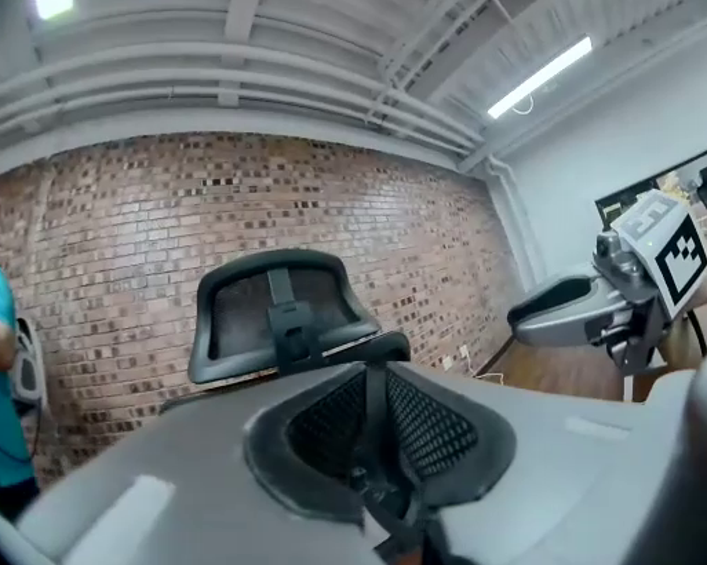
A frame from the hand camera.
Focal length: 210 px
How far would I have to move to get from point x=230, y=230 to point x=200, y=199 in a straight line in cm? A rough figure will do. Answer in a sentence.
I'd say 28 cm.
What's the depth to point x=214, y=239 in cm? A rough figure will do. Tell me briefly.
103 cm.
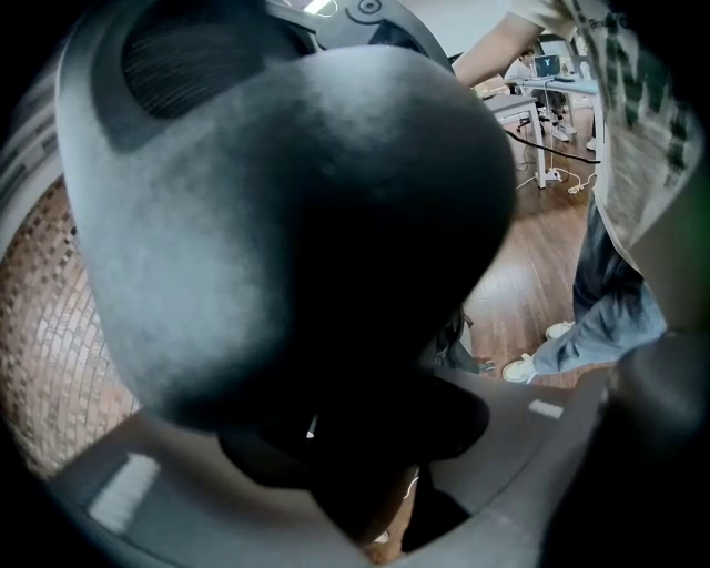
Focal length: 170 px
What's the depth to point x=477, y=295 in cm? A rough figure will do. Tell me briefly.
85 cm.
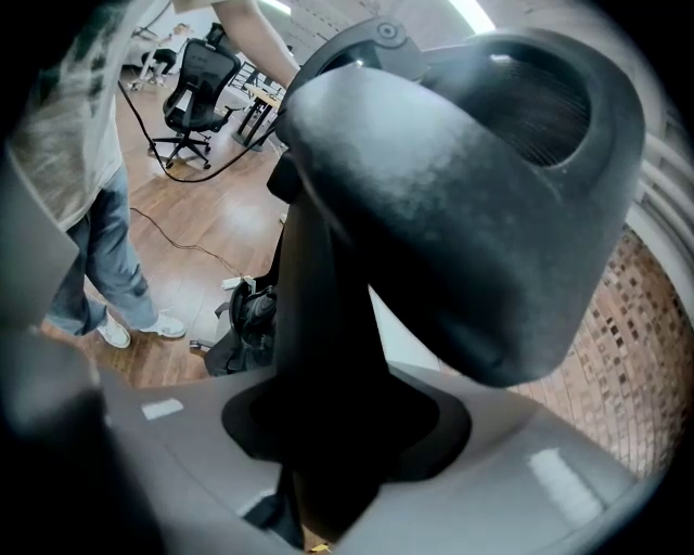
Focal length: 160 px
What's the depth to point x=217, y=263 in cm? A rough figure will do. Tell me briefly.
93 cm.
